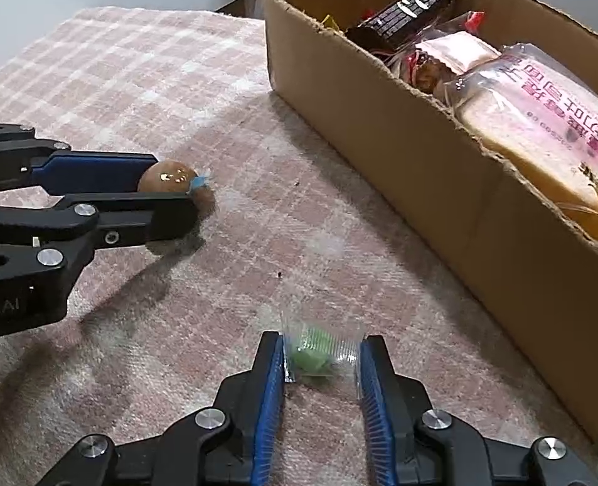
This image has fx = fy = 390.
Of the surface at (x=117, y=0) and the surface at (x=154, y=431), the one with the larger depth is the surface at (x=117, y=0).
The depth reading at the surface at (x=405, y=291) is 0.14 metres.
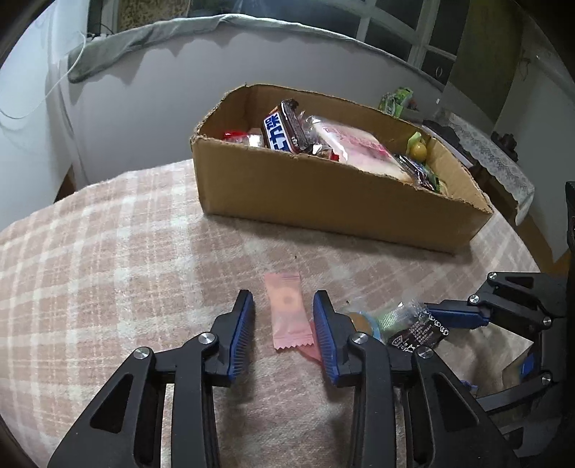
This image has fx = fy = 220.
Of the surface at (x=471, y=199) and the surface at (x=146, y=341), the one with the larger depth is the surface at (x=471, y=199).
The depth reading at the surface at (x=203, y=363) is 0.07 metres.
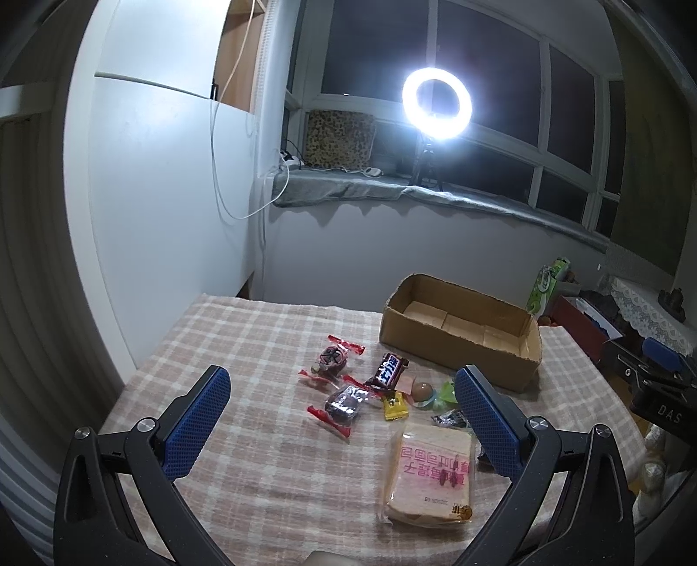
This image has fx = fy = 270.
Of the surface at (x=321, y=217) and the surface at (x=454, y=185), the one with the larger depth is the surface at (x=454, y=185).
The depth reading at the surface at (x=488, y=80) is 1.13 metres.
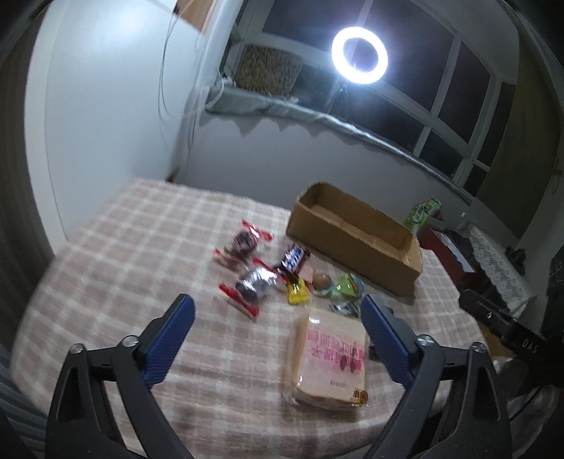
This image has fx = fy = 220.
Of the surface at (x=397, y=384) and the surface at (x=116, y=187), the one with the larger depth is the surface at (x=116, y=187).
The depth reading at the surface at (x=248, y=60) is 1.04 metres.
